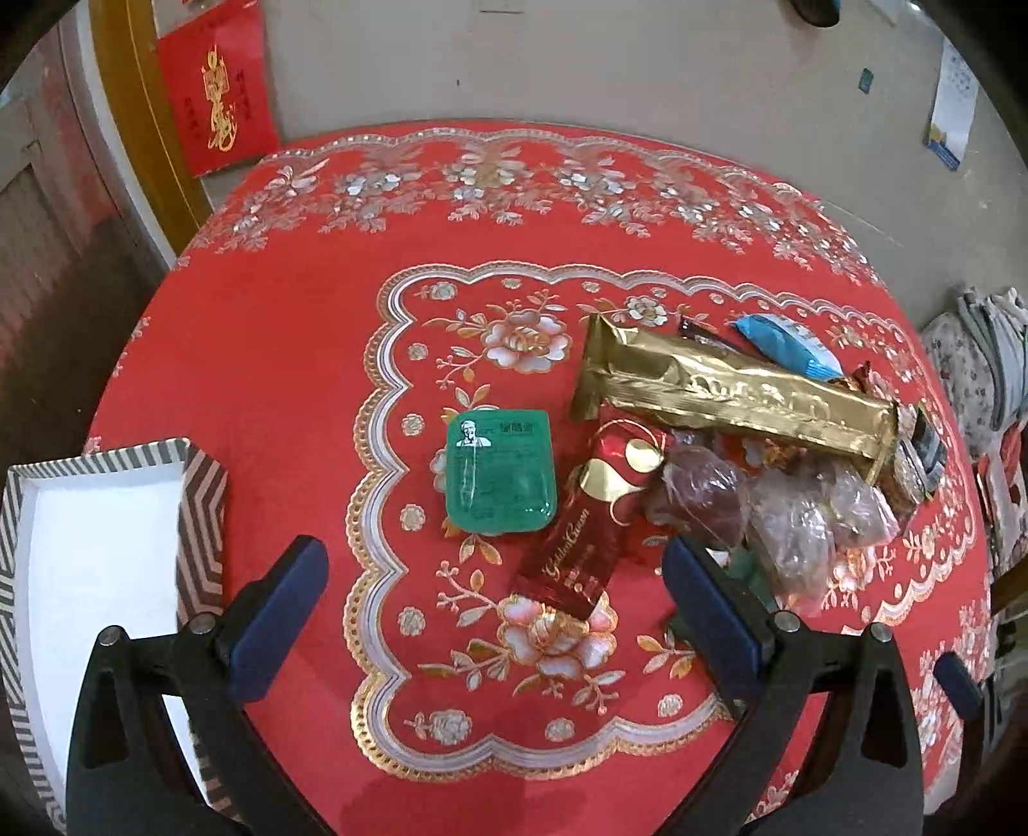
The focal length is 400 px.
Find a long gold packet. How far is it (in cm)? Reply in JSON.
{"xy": [733, 388], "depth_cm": 14.1}
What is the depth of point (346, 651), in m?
0.135
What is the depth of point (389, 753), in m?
0.115
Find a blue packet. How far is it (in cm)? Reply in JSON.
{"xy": [788, 345], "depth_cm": 19.4}
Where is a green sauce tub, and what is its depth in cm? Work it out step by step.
Position in the image: (502, 471)
Edge pixels: (441, 476), (554, 464)
Size in pixels = sqrt((554 - 441)^2 + (476 - 464)^2) = 114 px
True size: about 4.5 cm
Depth = focal length * true size / size in pixels = 400 * 4.5 / 114 = 15.8 cm
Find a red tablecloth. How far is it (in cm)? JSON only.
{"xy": [270, 359], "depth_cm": 20.2}
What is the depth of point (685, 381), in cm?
14.6
